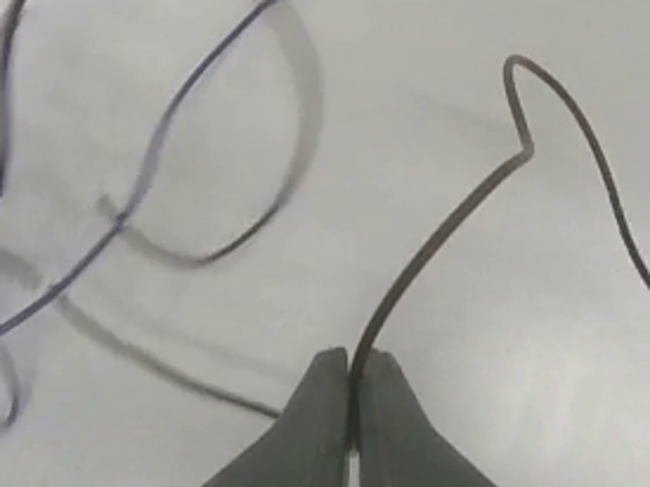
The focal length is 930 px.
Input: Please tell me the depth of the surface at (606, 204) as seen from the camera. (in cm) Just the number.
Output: 28.3
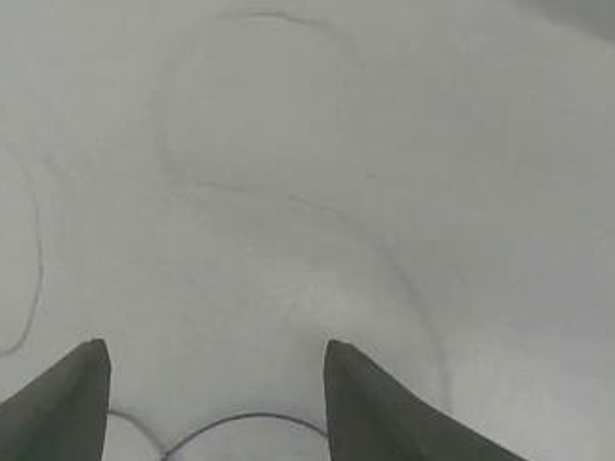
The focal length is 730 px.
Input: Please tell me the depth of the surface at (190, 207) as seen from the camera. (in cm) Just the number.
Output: 35.0
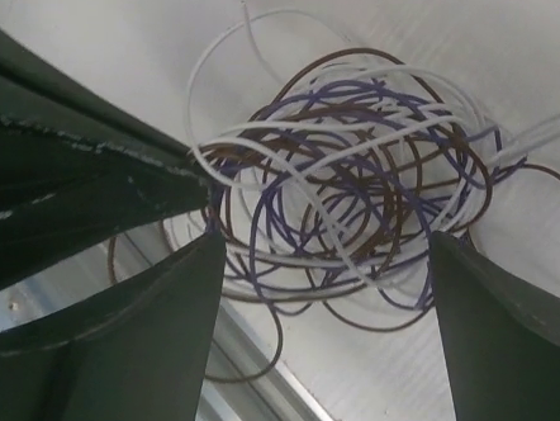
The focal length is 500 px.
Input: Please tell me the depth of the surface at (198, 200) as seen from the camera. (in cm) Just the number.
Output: 16.5
